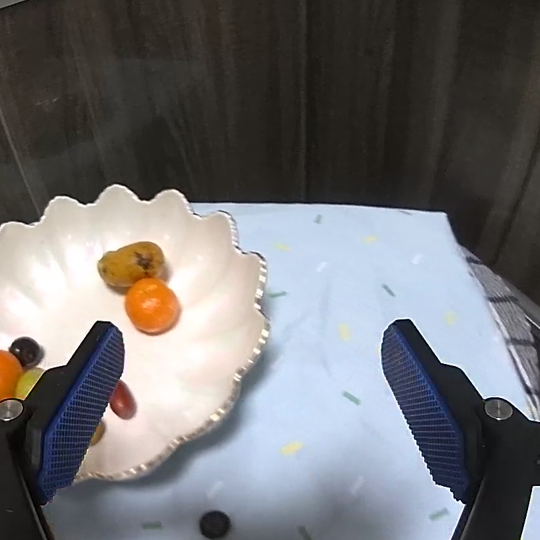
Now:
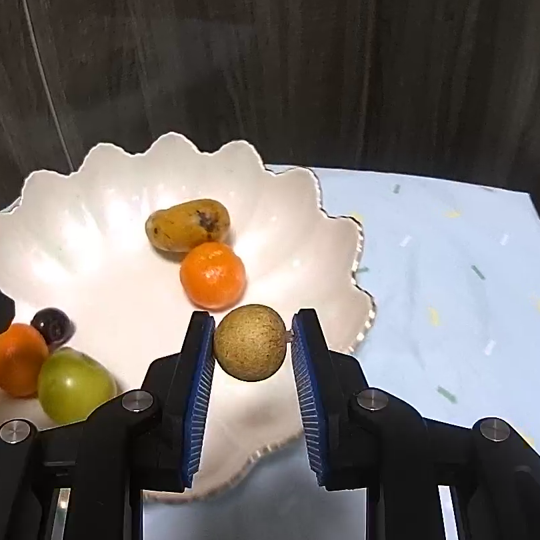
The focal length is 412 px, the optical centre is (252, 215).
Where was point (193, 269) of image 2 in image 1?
[134, 301]
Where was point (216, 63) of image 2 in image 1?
[159, 112]
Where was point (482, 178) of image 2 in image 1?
[405, 202]
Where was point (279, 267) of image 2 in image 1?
[206, 296]
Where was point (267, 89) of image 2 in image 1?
[208, 131]
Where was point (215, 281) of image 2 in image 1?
[151, 310]
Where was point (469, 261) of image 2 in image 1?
[381, 281]
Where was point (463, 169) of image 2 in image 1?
[391, 192]
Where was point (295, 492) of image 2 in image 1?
[220, 478]
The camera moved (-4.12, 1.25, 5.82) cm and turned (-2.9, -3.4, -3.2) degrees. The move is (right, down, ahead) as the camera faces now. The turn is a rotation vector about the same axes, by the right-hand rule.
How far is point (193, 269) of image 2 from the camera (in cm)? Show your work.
Same point in image 1: (134, 301)
Lens distortion: too large to triangulate
Depth by eye ~ 27.0 cm
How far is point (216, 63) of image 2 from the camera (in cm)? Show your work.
Same point in image 1: (159, 112)
Lens distortion: too large to triangulate
Depth by eye ~ 47.2 cm
